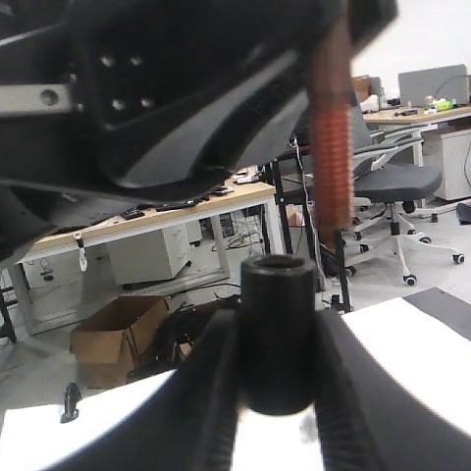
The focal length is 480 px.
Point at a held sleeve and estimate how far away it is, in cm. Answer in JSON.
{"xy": [278, 295], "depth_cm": 10.5}
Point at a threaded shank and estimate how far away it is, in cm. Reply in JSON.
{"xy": [332, 167], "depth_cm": 10.0}
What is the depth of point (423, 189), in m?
2.375
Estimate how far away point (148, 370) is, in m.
1.965
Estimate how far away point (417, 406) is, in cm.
7.7
